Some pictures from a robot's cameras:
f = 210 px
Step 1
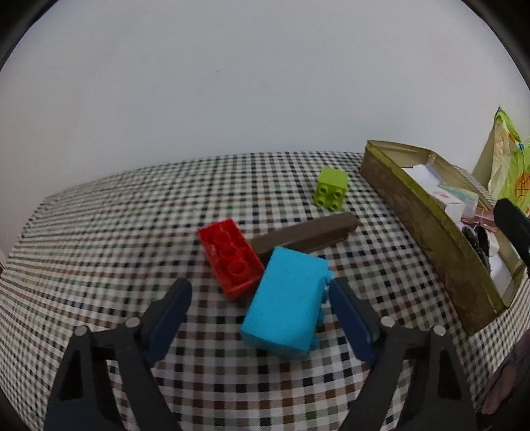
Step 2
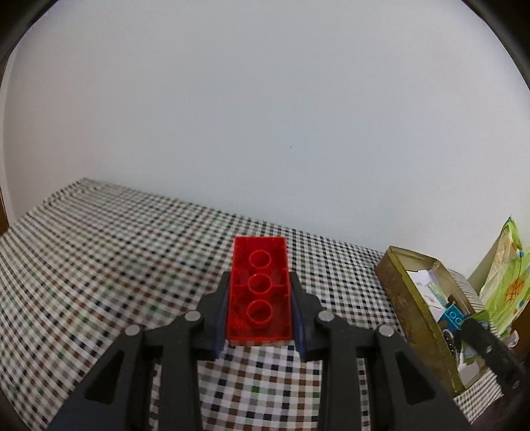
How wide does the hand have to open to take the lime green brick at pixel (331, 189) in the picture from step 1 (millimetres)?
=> I'd say 31 mm.
